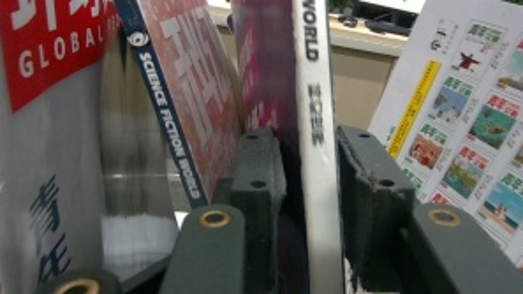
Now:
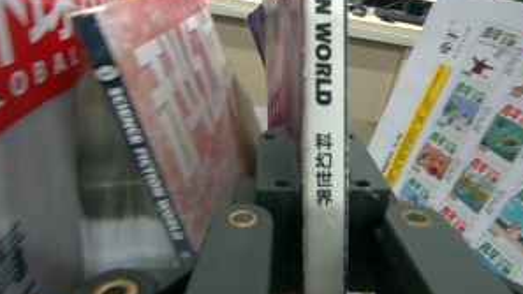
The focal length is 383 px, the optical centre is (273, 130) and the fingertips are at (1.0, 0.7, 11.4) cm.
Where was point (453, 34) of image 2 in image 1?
[442, 32]
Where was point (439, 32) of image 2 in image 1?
[429, 31]
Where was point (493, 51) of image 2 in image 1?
[480, 47]
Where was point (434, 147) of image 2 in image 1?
[425, 138]
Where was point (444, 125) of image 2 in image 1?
[435, 118]
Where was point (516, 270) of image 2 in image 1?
[504, 248]
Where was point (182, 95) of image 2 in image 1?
[197, 71]
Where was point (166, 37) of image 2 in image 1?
[182, 18]
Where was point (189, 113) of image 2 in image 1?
[203, 88]
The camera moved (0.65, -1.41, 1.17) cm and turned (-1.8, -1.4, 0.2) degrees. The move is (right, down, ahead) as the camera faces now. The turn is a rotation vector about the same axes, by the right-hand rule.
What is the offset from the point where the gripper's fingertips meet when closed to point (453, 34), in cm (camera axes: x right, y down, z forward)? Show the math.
Match in image 1: (442, 32)
Lens distortion: small
Without the rotation = (442, 32) rotated by (1.8, 1.4, -0.2) degrees = (454, 17)
Shift in y = 17 − 34 = -17 px
Pixels from centre = 17 − 130 = -113 px
Depth = (focal length × move down − pixels from centre × move ahead) ÷ shift = (383 × (-1.41) − (-113) × 1.17) ÷ (-17) = (-540.03 − (-132.21)) ÷ (-17) = -407.82 ÷ (-17) = 24.0 cm
Right of the camera = (x − centre x) × depth ÷ focal length = (453 − 273) × 24.0 ÷ 383 = 11.3 cm
Down from the camera = (y − centre y) × depth ÷ focal length = (34 − 130) × 24.0 ÷ 383 = -6.0 cm
Offset = (right, down, depth) − fingertips = (11.3, -6.0, 24.0) − (1.0, 0.7, 11.4) = (10.3, -6.7, 12.6) cm
Between the fingers? no
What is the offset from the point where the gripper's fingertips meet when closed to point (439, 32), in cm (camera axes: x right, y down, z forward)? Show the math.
Match in image 1: (429, 31)
Lens distortion: small
Without the rotation = (429, 31) rotated by (1.8, 1.4, -0.2) degrees = (441, 16)
Shift in y = 16 − 32 = -16 px
Pixels from centre = 16 − 130 = -114 px
Depth = (focal length × move down − pixels from centre × move ahead) ÷ shift = (383 × (-1.41) − (-114) × 1.17) ÷ (-16) = (-540.03 − (-133.38)) ÷ (-16) = -406.65 ÷ (-16) = 25.4 cm
Right of the camera = (x − centre x) × depth ÷ focal length = (439 − 273) × 25.4 ÷ 383 = 11.0 cm
Down from the camera = (y − centre y) × depth ÷ focal length = (32 − 130) × 25.4 ÷ 383 = -6.5 cm
Offset = (right, down, depth) − fingertips = (11.0, -6.5, 25.4) − (1.0, 0.7, 11.4) = (10.0, -7.2, 14.0) cm
Between the fingers? no
